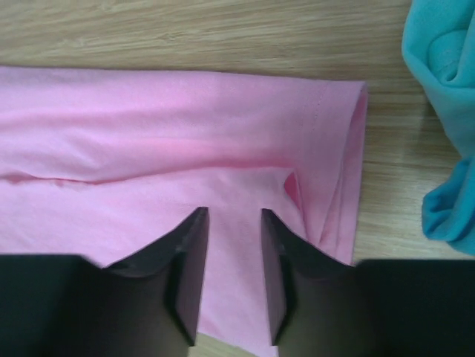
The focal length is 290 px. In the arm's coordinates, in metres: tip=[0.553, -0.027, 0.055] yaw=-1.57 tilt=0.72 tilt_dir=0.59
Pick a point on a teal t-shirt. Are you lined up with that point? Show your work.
Teal t-shirt: pixel (445, 111)
Going straight down, the gripper lands at: (257, 193)
Gap right in the image ≈ 0.083 m
Gap up in the image ≈ 0.053 m
Image right, in the arm's axes = (cos(yaw), sin(yaw)) = (cos(-1.57), sin(-1.57)) = (0.001, -1.000)
Image up, in the arm's axes = (-sin(yaw), cos(yaw)) = (1.000, 0.001)
Move = gap right · image right + gap up · image up = 0.083 · (0.001, -1.000) + 0.053 · (1.000, 0.001) = (0.053, -0.083) m
Goal = tip + move = (0.553, -0.027) + (0.053, -0.083) = (0.606, -0.110) m
Distance to move = √(0.053² + (-0.083)²) = 0.098 m
Lined up (within 0.02 m)? 0.098 ≥ 0.02, so no
